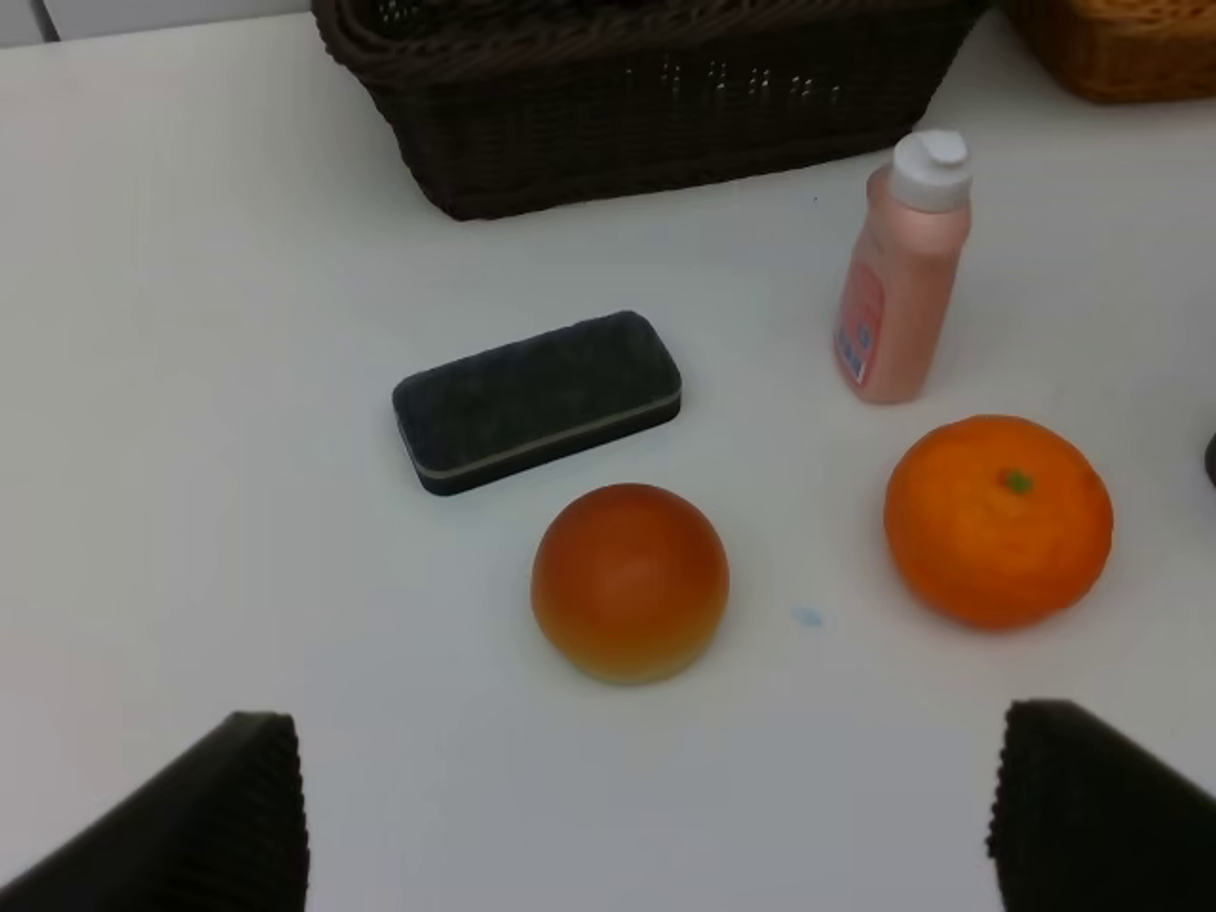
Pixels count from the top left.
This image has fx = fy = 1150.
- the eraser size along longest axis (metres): 0.104
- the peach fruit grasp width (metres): 0.061
